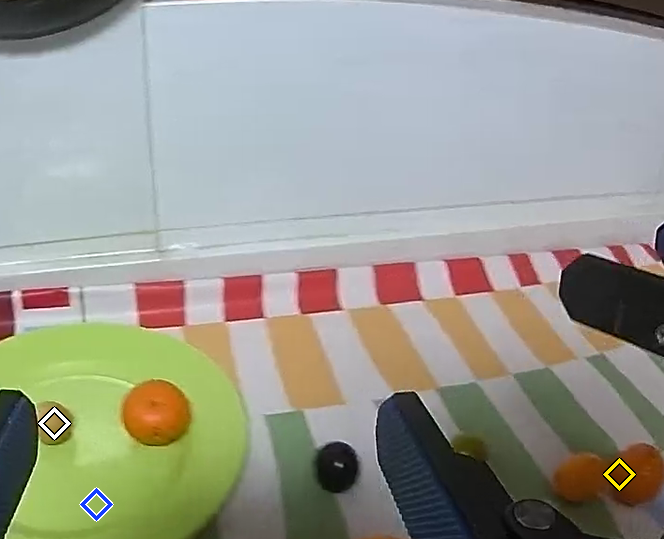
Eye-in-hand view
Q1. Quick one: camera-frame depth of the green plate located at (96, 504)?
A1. 28.8 centimeters

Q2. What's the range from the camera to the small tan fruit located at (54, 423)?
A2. 31.4 centimeters

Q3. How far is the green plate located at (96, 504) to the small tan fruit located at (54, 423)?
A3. 6.0 centimeters

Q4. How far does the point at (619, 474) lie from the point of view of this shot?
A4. 32.0 centimeters

